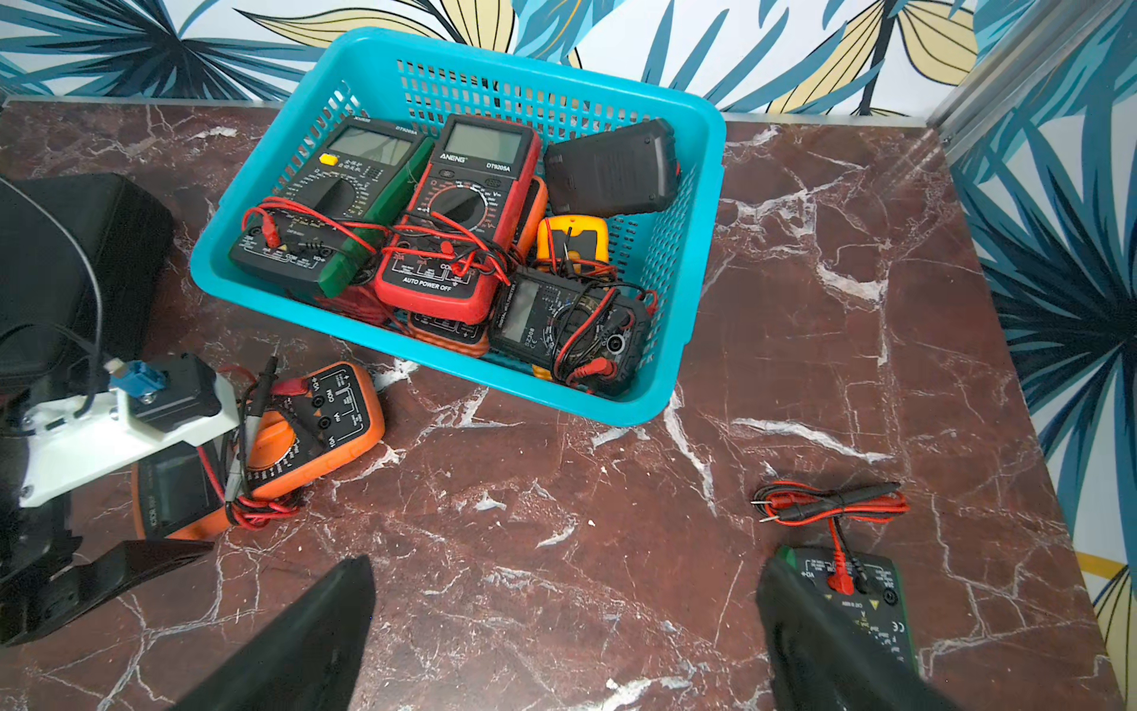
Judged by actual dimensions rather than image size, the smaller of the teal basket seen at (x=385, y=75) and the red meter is the red meter.
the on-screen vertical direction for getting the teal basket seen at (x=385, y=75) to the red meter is down
